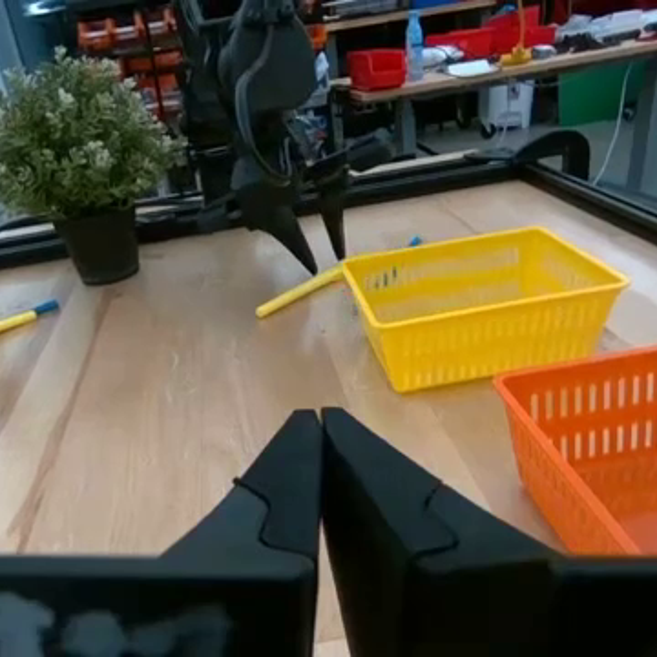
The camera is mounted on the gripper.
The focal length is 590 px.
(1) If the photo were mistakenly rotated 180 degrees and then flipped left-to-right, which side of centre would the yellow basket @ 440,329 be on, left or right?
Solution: right
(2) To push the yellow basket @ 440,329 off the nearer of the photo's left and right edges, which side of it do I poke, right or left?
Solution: left
